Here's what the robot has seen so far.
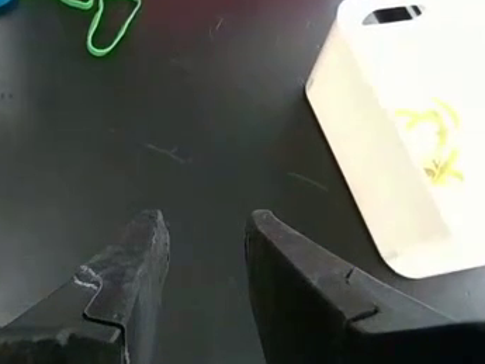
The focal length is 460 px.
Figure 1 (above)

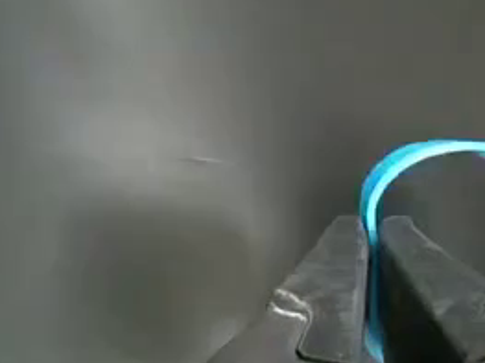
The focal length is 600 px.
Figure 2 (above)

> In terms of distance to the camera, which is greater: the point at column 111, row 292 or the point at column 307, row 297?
the point at column 111, row 292
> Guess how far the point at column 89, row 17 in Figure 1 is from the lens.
approximately 14.3 inches
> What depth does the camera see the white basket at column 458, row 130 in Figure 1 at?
approximately 15.6 inches
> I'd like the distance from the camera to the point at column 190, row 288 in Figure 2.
approximately 5.8 inches
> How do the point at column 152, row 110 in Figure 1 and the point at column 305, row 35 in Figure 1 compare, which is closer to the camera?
the point at column 152, row 110 in Figure 1
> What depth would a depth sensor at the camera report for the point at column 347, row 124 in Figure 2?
approximately 5.6 inches
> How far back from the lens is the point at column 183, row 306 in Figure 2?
approximately 5.8 inches
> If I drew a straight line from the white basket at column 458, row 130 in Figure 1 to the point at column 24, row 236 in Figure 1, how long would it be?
approximately 13.5 inches
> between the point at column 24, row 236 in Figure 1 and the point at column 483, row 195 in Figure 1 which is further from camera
the point at column 483, row 195 in Figure 1
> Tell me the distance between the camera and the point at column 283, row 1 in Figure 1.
approximately 16.9 inches
